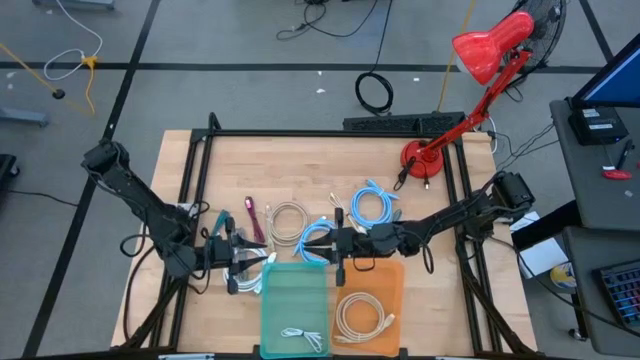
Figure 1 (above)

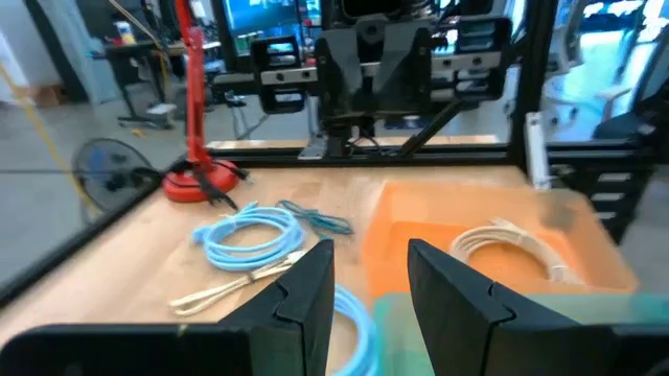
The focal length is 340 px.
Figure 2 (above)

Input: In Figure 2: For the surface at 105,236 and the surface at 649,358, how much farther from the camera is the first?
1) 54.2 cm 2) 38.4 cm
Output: 1
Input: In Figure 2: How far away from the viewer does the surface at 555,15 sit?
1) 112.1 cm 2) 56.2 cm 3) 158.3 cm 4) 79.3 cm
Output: 2
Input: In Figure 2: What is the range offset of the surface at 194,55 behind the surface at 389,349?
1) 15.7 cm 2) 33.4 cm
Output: 2
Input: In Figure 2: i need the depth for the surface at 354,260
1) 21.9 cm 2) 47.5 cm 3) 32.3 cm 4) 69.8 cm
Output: 2
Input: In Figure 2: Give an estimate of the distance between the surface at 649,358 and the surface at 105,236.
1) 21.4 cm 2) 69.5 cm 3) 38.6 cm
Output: 2
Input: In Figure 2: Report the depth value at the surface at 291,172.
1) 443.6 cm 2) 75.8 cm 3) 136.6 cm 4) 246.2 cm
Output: 2
